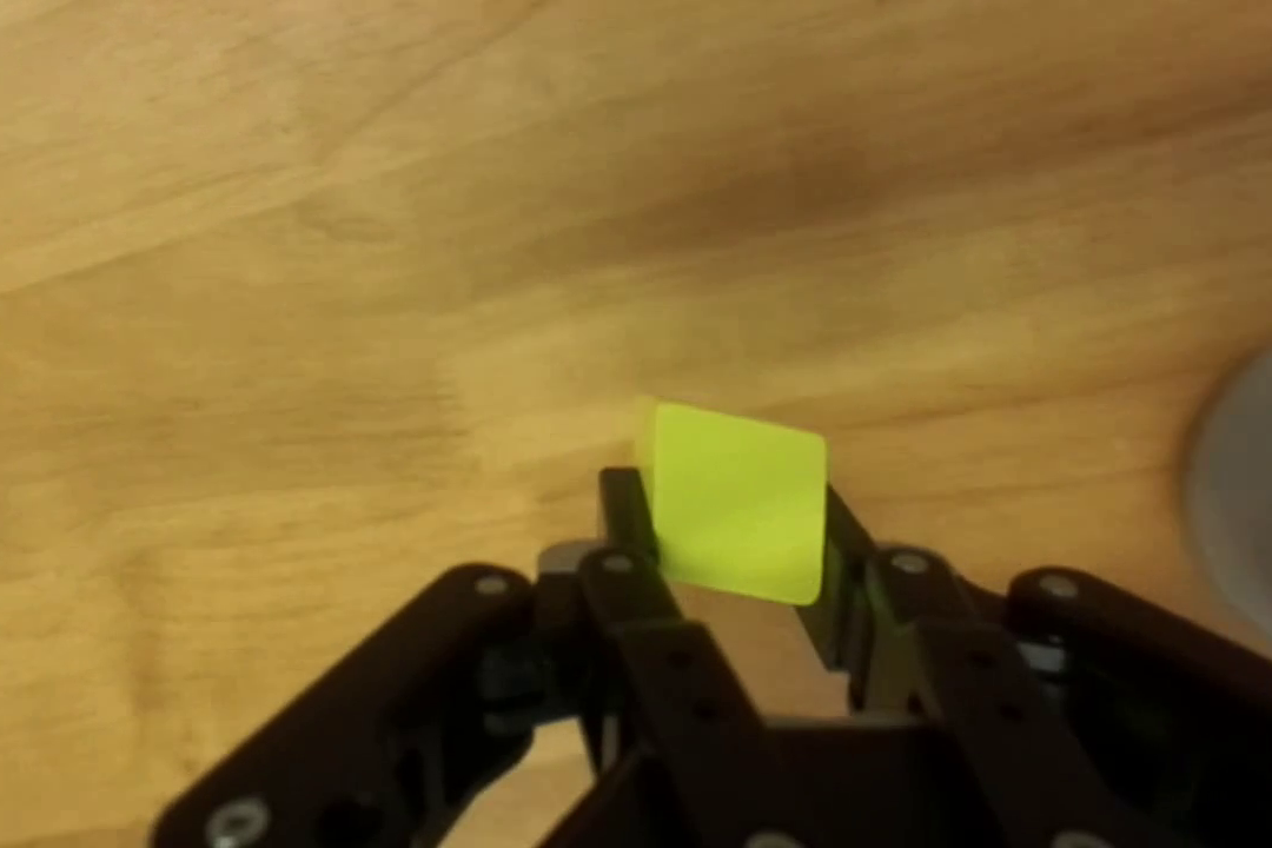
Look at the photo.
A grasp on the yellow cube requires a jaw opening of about 31 mm.
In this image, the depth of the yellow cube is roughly 146 mm.
